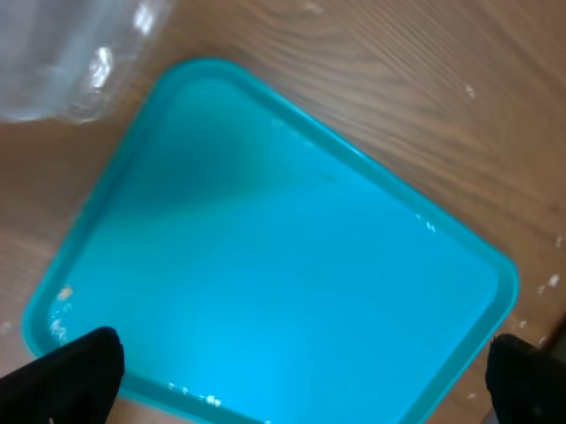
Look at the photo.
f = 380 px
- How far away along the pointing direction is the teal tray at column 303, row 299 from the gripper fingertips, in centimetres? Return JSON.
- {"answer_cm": 22.8}
